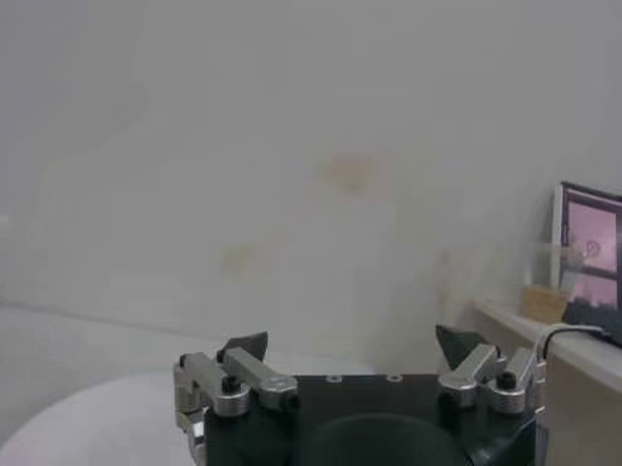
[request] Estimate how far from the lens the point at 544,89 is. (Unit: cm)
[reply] 72.1 centimetres.
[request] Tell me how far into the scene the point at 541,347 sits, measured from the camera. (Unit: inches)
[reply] 20.7 inches.
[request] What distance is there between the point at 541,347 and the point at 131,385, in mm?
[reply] 501 millimetres.
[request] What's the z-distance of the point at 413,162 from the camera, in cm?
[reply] 71.1 centimetres.
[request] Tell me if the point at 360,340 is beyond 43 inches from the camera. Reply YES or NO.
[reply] NO.
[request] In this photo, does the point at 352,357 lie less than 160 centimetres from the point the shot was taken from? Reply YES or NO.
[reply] YES.
